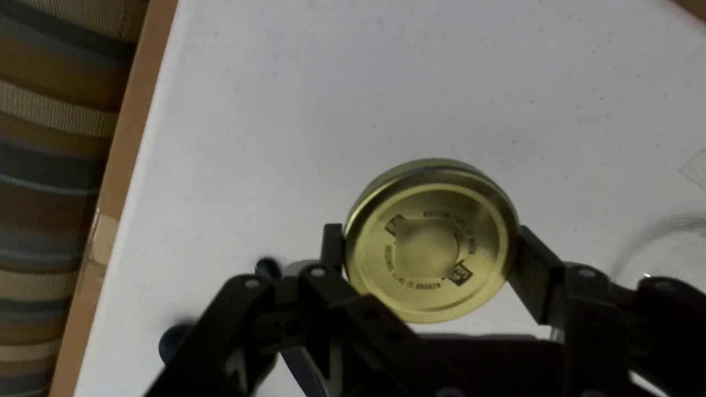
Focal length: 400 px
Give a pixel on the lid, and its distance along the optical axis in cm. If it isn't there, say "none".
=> (432, 242), 14.4 cm
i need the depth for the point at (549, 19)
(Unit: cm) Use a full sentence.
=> The camera sees the point at (549, 19) at a depth of 18.8 cm.
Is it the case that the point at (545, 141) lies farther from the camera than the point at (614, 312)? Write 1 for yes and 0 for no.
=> 1
